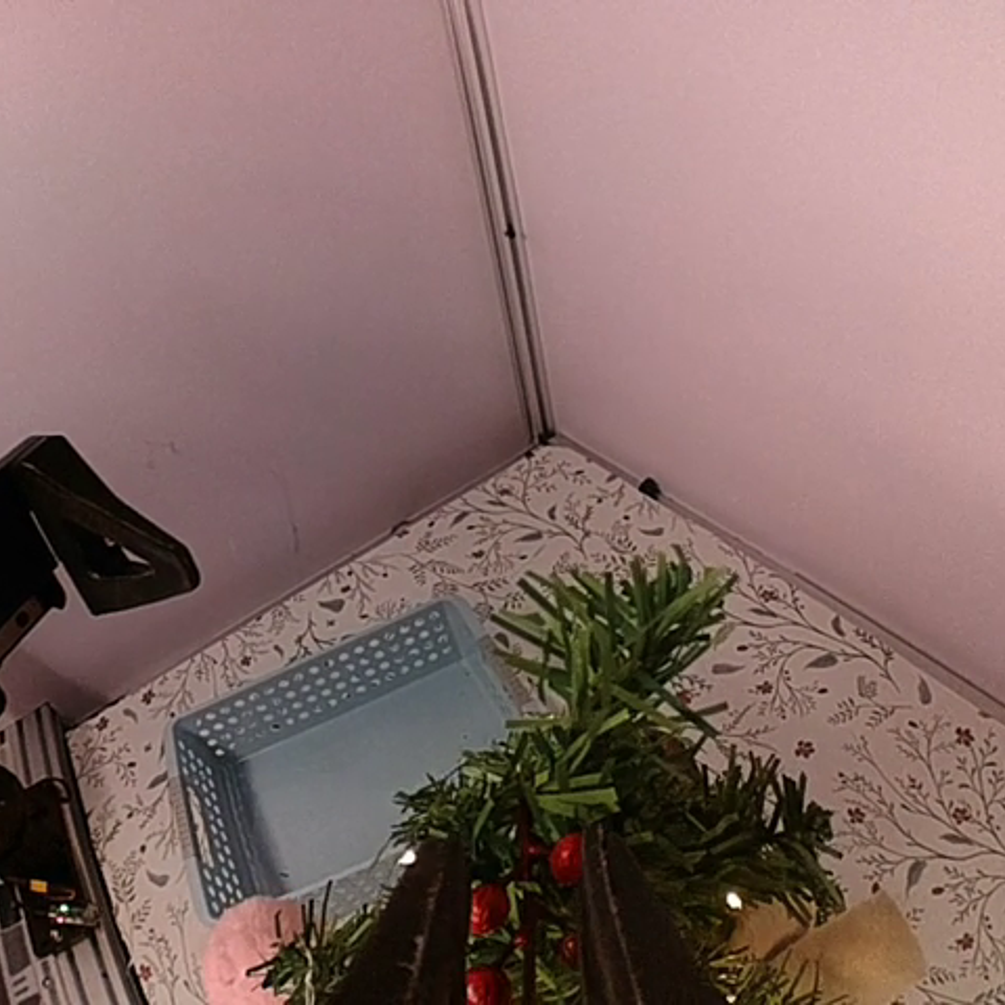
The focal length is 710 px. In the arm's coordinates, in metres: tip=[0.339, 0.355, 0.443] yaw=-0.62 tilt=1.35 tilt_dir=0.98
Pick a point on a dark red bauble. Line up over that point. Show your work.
Dark red bauble: at (564, 869)
Where the gripper would land: (534, 896)
Error right in the image ≈ 0.005 m
Error up in the image ≈ 0.003 m
Image right, in the arm's axes = (cos(yaw), sin(yaw)) = (cos(-0.62), sin(-0.62)) = (0.814, -0.581)
Image up, in the arm's axes = (-sin(yaw), cos(yaw)) = (0.581, 0.814)
Move = error right × image right + error up × image up = 0.005 × (0.814, -0.581) + 0.003 × (0.581, 0.814) = (0.006, 0.000) m
Target = tip + move = (0.339, 0.355) + (0.006, 0.000) = (0.345, 0.355) m
Length of the move = √(0.006² + 0.000²) = 0.006 m
Lined up before the move (within 0.02 m)? 0.006 < 0.02, so yes
